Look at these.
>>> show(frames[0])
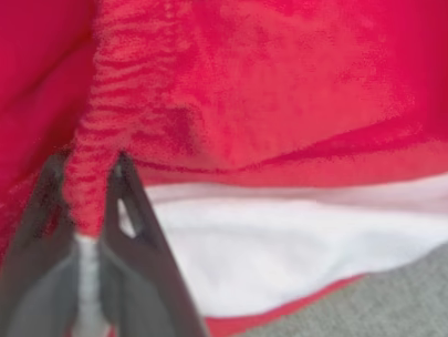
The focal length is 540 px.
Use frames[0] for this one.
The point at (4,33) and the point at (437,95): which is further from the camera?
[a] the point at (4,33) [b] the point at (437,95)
b

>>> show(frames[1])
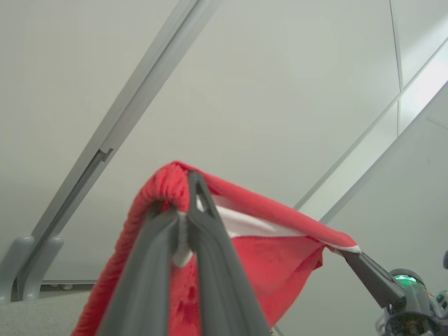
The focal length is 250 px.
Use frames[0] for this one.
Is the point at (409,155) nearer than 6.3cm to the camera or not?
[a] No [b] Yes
a

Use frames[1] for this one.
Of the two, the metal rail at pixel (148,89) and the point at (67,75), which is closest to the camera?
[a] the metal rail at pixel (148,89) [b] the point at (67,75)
b

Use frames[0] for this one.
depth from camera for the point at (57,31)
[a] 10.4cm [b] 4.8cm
a

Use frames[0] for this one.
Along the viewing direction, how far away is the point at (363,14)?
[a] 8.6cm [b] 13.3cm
b

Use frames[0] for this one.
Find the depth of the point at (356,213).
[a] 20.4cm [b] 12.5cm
b

